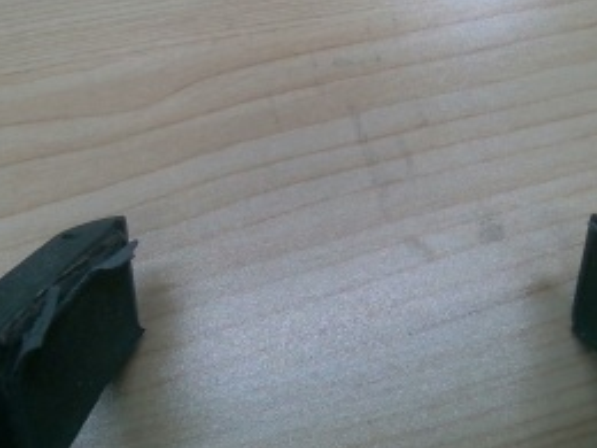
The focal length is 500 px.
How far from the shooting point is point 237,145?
120mm

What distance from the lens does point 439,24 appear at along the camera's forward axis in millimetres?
136

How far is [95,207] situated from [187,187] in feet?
0.07

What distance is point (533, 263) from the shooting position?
4.21 inches

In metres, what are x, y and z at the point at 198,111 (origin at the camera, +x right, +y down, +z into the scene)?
(-0.025, -0.028, 0.124)

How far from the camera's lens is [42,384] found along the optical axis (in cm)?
6.5

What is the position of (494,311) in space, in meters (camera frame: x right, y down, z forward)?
(0.041, 0.018, 0.103)

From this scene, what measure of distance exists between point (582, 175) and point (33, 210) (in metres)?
0.13

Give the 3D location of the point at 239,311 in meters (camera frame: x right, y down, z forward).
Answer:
(-0.012, 0.018, 0.103)

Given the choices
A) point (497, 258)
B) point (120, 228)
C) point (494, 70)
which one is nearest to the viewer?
point (120, 228)

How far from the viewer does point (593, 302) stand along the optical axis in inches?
3.36

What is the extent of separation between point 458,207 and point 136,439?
0.268 ft

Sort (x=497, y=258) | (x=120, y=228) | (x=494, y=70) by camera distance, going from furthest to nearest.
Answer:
(x=494, y=70)
(x=497, y=258)
(x=120, y=228)

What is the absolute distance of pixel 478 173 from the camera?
11.6cm

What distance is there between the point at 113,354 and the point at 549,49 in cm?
12.9

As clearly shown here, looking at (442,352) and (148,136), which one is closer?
(442,352)

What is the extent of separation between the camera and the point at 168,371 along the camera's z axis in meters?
0.10

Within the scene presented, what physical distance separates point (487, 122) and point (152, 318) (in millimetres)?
90

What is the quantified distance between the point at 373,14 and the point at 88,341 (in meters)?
0.11

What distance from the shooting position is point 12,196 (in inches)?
4.50

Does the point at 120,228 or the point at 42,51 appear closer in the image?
the point at 120,228

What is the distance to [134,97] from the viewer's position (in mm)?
126

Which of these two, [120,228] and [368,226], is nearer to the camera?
[120,228]
